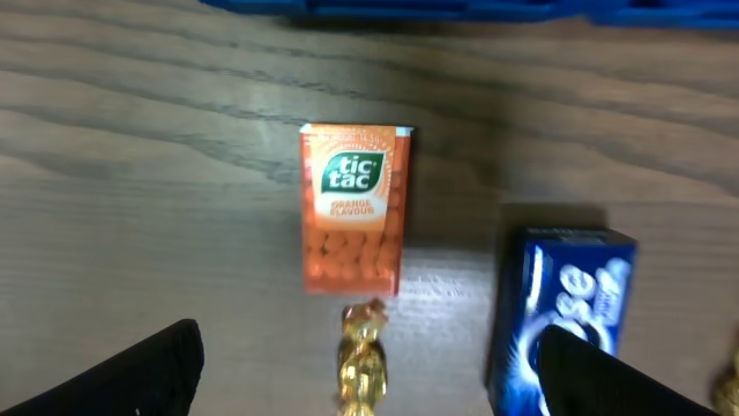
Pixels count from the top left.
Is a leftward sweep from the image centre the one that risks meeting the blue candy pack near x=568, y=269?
no

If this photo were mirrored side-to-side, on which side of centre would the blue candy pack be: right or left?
left

